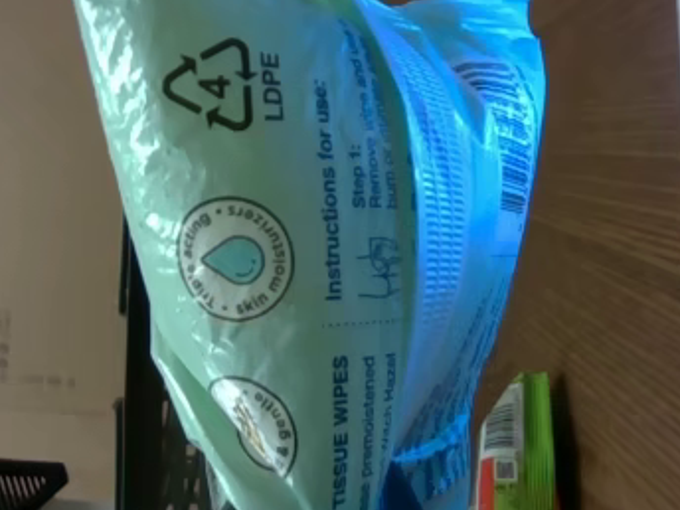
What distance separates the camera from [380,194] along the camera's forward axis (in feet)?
0.265

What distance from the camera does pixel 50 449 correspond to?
98.1 cm

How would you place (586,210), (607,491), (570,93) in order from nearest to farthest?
1. (607,491)
2. (586,210)
3. (570,93)

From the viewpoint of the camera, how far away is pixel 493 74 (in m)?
0.106

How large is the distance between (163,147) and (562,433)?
297 mm

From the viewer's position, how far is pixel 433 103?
0.088m

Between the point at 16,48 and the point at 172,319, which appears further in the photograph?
the point at 16,48

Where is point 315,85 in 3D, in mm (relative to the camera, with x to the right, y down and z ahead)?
(-3, -21, 78)

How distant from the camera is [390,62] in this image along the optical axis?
0.276ft

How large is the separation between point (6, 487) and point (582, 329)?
37.3 cm

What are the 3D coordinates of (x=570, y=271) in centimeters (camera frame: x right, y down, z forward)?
(11.8, 0.9, 33.1)

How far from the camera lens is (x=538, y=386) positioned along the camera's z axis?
332mm

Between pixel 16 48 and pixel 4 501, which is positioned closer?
pixel 4 501

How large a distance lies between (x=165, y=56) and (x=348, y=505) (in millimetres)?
58

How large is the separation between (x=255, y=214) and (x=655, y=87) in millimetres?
254

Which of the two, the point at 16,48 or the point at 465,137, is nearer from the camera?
the point at 465,137

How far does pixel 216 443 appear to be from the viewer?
0.249 ft

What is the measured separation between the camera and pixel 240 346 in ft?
0.248

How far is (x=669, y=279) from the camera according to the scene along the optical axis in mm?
252

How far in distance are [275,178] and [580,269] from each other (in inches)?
10.94

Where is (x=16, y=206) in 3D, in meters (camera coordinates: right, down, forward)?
(-0.445, -0.067, 0.870)

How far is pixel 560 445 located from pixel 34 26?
80.6 cm

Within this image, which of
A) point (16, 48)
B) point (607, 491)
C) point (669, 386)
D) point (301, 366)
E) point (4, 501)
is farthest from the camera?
point (16, 48)
